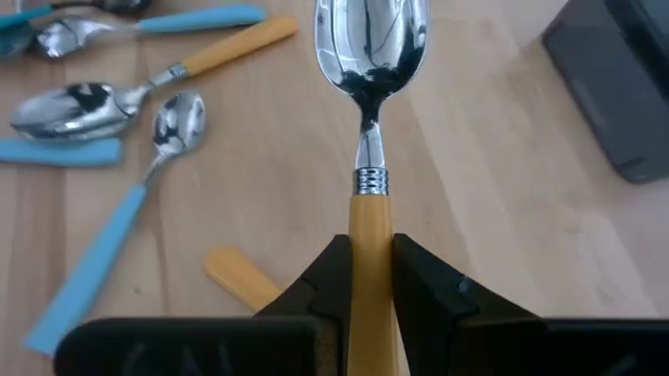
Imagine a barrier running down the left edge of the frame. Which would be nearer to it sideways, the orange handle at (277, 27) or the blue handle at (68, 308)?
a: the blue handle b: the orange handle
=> a
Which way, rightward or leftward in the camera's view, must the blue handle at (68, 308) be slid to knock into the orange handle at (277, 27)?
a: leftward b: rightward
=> b
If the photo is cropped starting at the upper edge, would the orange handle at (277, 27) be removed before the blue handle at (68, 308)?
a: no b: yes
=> b
